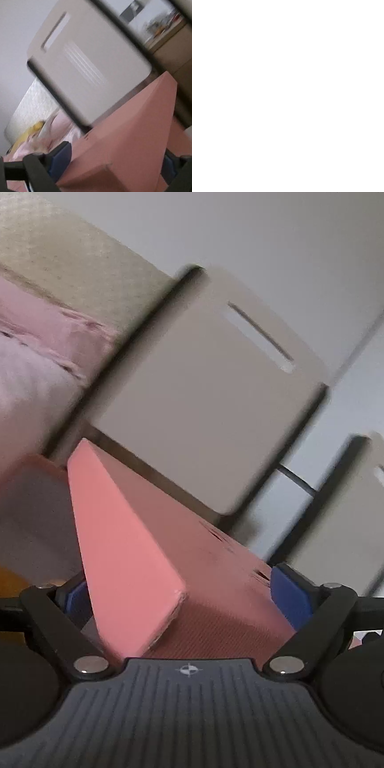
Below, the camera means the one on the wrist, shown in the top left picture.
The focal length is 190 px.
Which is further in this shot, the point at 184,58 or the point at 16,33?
the point at 16,33

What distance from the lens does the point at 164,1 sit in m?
1.104

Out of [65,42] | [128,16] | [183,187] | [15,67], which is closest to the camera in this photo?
[183,187]

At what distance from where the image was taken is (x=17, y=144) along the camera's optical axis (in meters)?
1.995

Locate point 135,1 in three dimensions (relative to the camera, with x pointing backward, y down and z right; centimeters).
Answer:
(-117.4, -64.6, 25.5)

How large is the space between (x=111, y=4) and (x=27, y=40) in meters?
0.838

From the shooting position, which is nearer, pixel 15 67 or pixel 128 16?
pixel 128 16

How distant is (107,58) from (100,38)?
0.187 ft

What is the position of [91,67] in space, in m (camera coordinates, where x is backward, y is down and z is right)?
(-0.535, -0.081, -0.013)

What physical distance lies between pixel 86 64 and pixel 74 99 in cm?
12.3

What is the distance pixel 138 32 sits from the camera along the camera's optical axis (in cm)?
125.7

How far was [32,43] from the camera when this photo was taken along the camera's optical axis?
0.604 metres

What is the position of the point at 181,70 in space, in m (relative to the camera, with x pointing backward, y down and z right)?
(-0.854, -0.124, 0.408)

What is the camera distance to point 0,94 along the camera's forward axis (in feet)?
6.763

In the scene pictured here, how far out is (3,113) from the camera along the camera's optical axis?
7.180 ft

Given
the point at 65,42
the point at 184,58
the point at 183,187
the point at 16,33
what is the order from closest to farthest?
the point at 183,187
the point at 65,42
the point at 184,58
the point at 16,33

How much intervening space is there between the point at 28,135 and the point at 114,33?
1551 mm

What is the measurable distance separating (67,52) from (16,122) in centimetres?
173.6

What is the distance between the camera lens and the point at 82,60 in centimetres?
53.9

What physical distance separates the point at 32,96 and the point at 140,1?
123.5 centimetres

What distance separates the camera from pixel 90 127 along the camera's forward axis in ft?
2.062

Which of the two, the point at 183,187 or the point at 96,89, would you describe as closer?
the point at 183,187

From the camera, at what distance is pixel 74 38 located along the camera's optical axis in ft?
1.722
